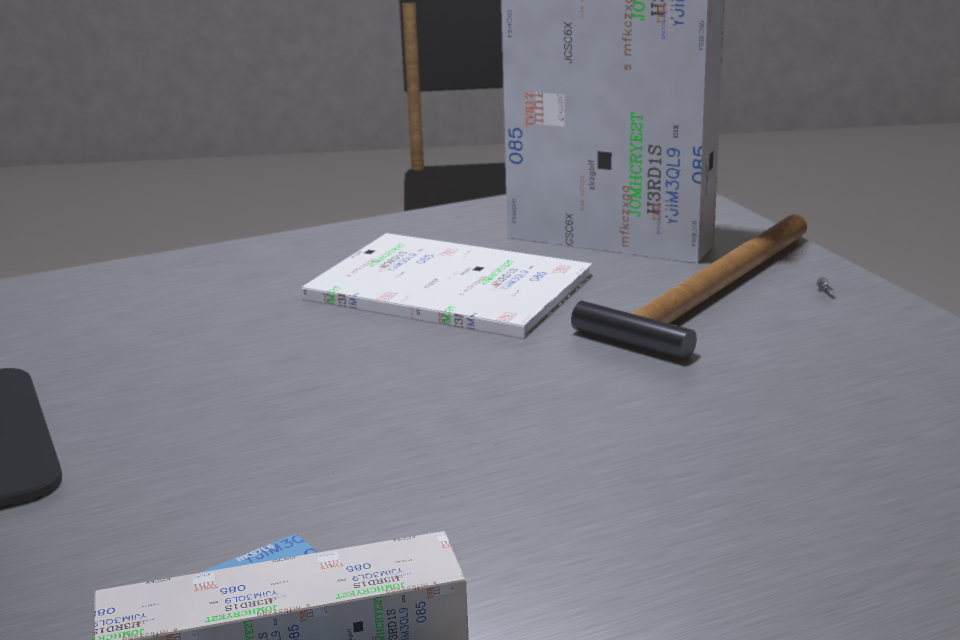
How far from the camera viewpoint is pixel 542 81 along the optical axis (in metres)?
1.281

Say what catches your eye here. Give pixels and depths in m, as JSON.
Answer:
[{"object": "book", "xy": [450, 284], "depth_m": 1.223}]

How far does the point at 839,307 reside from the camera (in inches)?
46.23

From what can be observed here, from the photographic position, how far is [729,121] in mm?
4647

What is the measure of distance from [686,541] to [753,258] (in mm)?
470

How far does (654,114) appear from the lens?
4.078ft

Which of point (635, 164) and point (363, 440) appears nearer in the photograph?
point (363, 440)

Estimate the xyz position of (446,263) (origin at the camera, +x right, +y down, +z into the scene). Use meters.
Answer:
(-0.033, -0.055, 1.273)

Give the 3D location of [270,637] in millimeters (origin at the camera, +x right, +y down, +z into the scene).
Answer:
(-102, 155, 634)

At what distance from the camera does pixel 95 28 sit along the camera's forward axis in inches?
173.37

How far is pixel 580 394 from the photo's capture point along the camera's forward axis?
3.395 feet

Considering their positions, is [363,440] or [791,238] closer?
[363,440]

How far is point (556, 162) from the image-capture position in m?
1.308

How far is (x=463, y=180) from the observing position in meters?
2.766

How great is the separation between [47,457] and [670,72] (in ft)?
2.152

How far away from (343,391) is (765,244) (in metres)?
0.462

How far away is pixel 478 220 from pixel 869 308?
44.4cm

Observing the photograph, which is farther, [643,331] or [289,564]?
[643,331]
